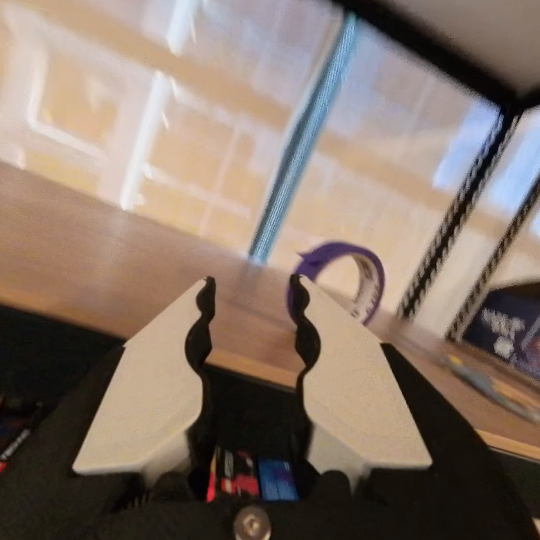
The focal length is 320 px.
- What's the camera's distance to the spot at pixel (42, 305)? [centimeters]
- 15.9 cm, roughly.
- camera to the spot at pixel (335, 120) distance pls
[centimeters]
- 77.7 cm.
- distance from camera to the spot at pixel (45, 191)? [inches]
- I'd say 20.1 in.
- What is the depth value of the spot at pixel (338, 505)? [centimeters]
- I'd say 4.9 cm.
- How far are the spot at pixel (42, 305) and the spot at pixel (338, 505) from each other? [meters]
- Roughly 0.172 m.
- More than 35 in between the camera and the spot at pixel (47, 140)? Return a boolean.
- false
